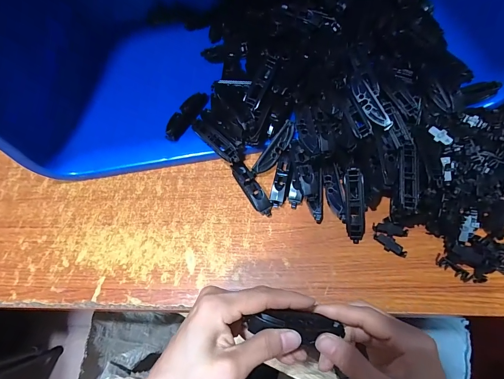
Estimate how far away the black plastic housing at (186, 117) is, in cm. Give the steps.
Endpoints: (205, 93), (166, 138)
Real size ≈ 7.8 cm
Apparent size = √((205 - 166)² + (138 - 93)²) = 60 px
Focal length ≈ 290 px
Distance from the camera = focal length × real size / apparent size = 290 × 7.8 / 60 = 37.7 cm
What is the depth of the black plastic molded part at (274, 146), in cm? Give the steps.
Endpoints: (293, 122), (254, 174)
Real size ≈ 8.0 cm
Apparent size = √((293 - 254)² + (174 - 122)²) = 65 px
Distance from the camera = focal length × real size / apparent size = 290 × 8.0 / 65 = 35.7 cm
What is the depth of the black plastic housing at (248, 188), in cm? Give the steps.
Endpoints: (235, 163), (269, 216)
Real size ≈ 7.5 cm
Apparent size = √((269 - 235)² + (216 - 163)²) = 63 px
Distance from the camera = focal length × real size / apparent size = 290 × 7.5 / 63 = 34.5 cm
